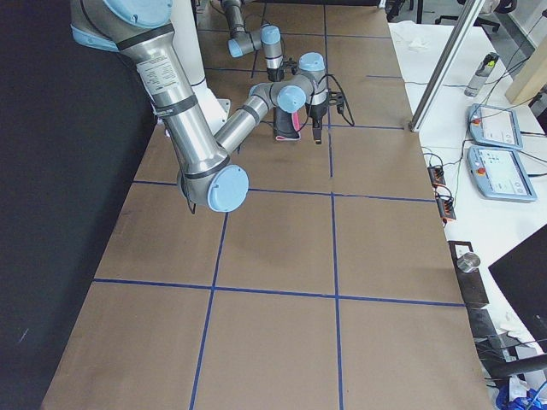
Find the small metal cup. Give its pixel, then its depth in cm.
(466, 262), 108.3 cm
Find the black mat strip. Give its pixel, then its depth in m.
(474, 293), 1.052 m
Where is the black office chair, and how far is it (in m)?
(479, 20), 1.013 m
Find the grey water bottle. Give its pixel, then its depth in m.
(485, 67), 1.654 m
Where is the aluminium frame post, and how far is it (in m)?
(444, 75), 1.186 m
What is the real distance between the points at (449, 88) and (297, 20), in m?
1.039
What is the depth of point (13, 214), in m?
0.790
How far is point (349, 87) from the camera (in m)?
1.636
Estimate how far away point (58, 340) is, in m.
1.024
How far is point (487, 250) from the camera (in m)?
1.214
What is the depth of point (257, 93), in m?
1.005
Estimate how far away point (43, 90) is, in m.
0.843
